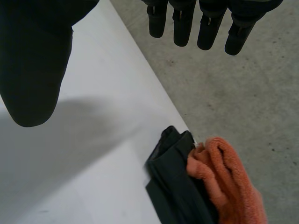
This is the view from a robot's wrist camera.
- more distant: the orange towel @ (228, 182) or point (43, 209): the orange towel @ (228, 182)
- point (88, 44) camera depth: 35.3cm
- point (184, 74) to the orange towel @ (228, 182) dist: 45.9cm
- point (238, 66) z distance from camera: 59.5cm
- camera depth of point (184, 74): 65.7cm
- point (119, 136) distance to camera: 28.4cm
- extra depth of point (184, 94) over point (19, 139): 51.2cm
